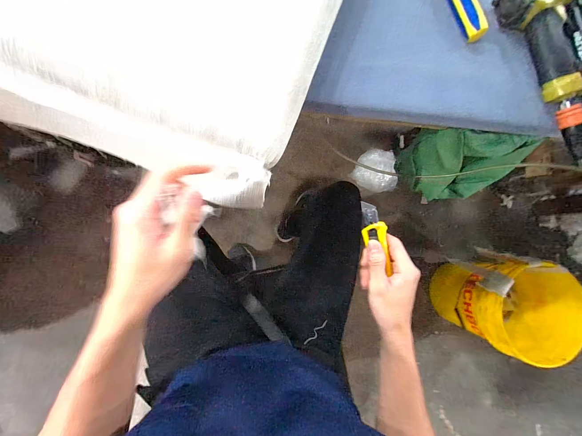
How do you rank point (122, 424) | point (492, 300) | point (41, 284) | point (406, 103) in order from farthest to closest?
1. point (41, 284)
2. point (492, 300)
3. point (406, 103)
4. point (122, 424)

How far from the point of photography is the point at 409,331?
0.357m

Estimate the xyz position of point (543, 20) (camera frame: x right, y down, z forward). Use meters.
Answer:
(0.353, -0.277, 0.361)

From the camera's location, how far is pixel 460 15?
357 mm

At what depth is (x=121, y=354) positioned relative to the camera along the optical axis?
0.256 metres

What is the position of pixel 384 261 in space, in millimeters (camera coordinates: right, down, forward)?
(130, 61, 361)

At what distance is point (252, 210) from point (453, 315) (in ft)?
2.952

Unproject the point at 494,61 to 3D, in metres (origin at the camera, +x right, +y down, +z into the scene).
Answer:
(0.294, -0.226, 0.372)

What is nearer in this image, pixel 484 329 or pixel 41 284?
pixel 484 329

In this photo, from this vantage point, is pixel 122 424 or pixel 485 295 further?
pixel 485 295

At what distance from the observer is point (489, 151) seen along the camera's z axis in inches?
19.55

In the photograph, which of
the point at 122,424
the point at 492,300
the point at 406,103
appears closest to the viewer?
the point at 122,424

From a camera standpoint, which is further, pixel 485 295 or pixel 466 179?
pixel 485 295

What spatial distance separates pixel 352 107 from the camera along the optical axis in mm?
347

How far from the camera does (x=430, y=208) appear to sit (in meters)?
1.186

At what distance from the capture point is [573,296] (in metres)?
0.815

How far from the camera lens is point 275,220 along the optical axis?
104.3cm

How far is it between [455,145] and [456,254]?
30.05 inches

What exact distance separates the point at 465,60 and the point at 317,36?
0.778 ft

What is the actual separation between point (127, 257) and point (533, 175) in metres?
1.540

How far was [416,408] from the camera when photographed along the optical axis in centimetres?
35.0

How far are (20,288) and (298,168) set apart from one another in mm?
1150

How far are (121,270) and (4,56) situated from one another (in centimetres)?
24.8
